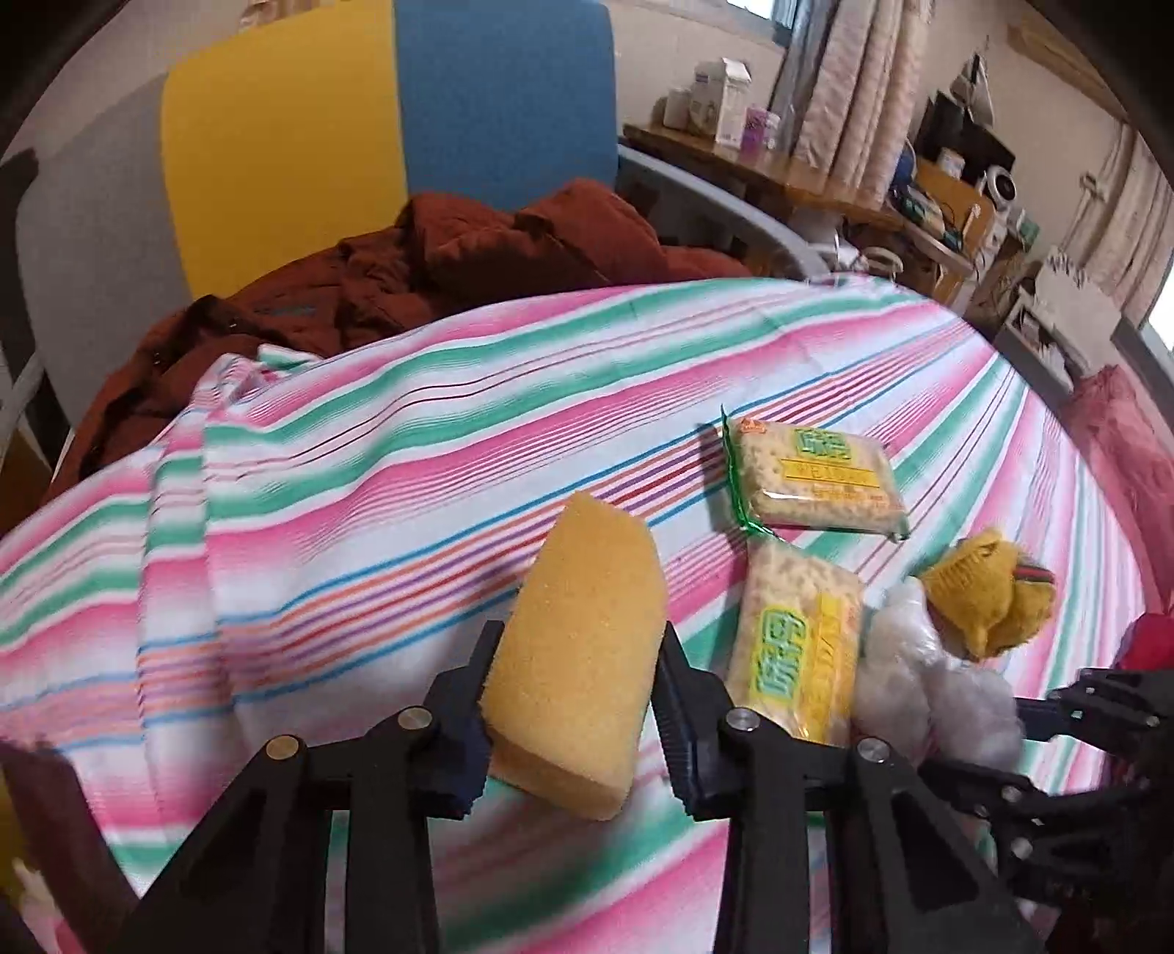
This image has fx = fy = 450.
How much is the width of the yellow sponge at 580,654? Answer: 3.5 cm.
How far away from the viewer does the yellow sponge at 580,654 sit? Answer: 9.2 cm.
